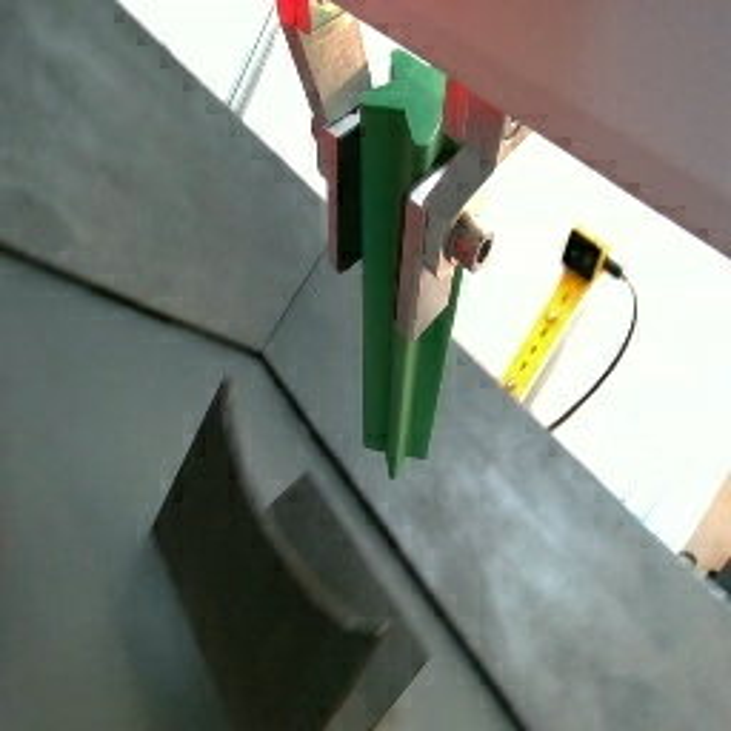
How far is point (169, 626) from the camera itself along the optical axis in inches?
7.89

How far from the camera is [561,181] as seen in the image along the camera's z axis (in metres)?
0.627

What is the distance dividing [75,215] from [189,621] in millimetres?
280

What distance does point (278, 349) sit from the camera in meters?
0.530

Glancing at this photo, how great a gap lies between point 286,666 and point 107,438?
156 millimetres

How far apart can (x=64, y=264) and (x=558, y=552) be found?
45.5cm

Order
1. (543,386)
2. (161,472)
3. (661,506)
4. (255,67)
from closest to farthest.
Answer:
(161,472)
(661,506)
(543,386)
(255,67)

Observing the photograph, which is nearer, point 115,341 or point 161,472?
point 161,472

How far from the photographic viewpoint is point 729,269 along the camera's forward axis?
1.647 ft

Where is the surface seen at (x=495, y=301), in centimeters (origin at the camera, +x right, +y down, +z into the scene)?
(19.7, -7.2, 63.6)

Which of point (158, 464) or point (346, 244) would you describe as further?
point (158, 464)

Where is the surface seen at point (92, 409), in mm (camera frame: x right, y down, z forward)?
(-160, 19, 269)

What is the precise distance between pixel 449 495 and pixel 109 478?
0.971 feet

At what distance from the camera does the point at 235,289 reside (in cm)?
49.8

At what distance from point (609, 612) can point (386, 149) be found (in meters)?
0.381

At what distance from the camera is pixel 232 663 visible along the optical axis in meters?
0.192

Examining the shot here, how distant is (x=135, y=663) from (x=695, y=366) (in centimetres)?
57.9

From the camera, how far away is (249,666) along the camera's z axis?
0.613ft

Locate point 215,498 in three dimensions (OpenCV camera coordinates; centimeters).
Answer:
(-6.7, 4.6, 21.2)

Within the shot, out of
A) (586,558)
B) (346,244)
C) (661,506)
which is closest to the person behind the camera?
(346,244)

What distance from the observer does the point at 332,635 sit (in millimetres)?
168

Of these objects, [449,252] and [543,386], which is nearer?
[449,252]

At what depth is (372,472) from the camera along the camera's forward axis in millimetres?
440
